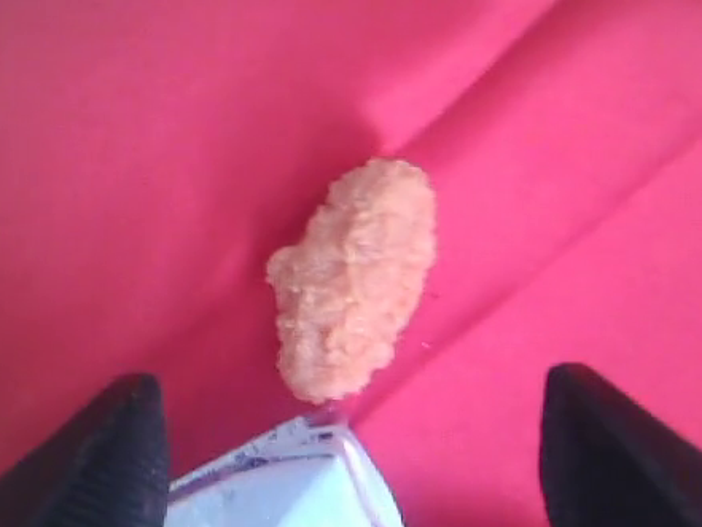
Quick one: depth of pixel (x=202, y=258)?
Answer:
240mm.
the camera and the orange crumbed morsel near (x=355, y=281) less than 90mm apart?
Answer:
No.
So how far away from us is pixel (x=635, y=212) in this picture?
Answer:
235mm.
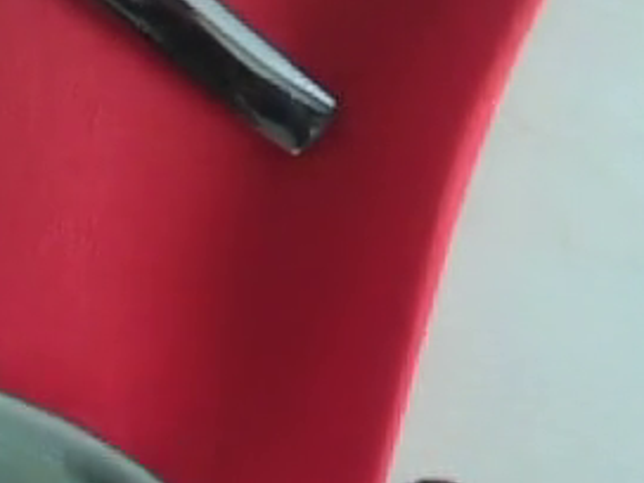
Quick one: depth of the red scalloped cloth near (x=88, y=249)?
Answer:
162mm.
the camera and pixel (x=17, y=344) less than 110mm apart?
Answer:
No.
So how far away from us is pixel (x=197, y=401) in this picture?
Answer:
172mm.
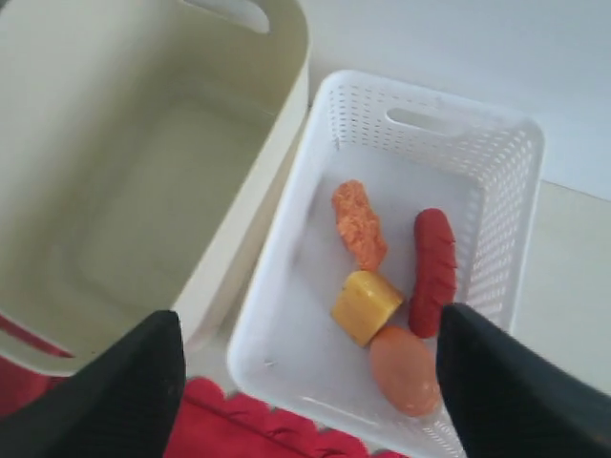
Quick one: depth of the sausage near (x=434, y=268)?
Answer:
337mm.
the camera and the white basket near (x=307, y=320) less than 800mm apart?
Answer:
Yes.
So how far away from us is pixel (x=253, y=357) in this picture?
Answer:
308mm.
